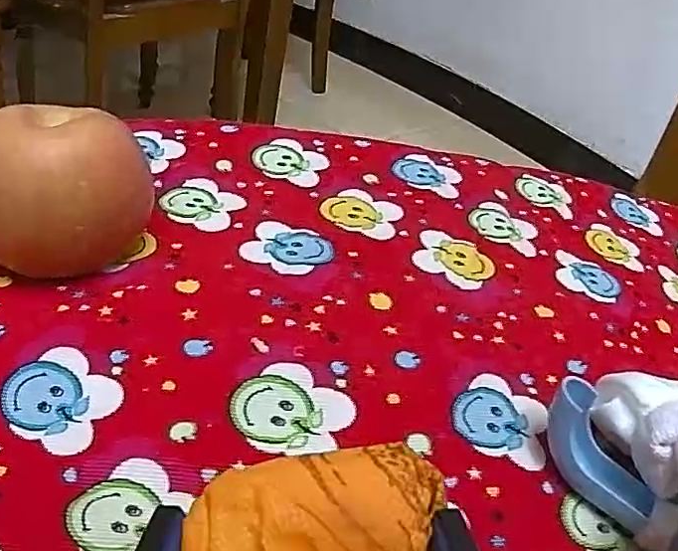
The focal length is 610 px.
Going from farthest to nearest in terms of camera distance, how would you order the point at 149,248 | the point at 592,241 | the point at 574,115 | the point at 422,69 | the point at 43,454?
the point at 422,69, the point at 574,115, the point at 592,241, the point at 149,248, the point at 43,454

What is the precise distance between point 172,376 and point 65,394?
1.38 inches

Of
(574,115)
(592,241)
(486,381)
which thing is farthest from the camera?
(574,115)

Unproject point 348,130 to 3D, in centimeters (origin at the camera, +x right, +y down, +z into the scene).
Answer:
(2.7, -40.2, 166.6)

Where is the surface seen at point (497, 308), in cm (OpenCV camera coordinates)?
(6.5, 1.3, 24.7)

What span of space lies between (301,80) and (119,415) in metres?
1.856

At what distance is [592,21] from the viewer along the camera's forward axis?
1502 millimetres

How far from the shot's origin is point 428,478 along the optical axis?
114mm

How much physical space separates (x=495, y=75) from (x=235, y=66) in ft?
2.911

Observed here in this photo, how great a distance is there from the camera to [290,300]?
0.227 m

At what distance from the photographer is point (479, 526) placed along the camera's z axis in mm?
165

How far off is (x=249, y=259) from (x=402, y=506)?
0.155 m

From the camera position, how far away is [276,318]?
21.8 centimetres

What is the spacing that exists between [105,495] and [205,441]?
0.112 ft

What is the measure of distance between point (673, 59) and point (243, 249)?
1569 mm

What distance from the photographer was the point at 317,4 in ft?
5.370

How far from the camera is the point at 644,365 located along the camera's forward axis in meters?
0.241

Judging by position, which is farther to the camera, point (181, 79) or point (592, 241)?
point (181, 79)

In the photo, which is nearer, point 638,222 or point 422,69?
point 638,222

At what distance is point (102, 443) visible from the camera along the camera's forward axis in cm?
16.3

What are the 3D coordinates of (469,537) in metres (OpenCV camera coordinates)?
(0.023, 0.045, 0.097)

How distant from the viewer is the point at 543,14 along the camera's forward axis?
5.244 ft

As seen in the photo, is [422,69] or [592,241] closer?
[592,241]
